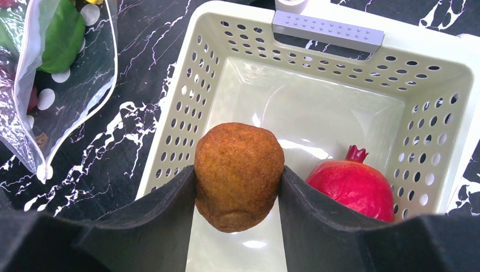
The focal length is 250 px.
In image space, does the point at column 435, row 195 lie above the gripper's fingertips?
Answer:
No
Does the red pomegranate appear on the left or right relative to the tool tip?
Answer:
Right
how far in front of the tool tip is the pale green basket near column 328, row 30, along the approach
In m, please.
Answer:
Approx. 0.090 meters
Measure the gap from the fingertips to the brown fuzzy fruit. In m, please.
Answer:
Approx. 0.025 meters
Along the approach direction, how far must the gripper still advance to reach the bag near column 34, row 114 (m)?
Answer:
Approx. 0.150 meters
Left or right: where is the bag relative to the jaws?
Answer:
Left
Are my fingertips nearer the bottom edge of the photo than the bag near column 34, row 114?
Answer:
Yes
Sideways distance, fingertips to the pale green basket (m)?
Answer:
Right 0.072 meters
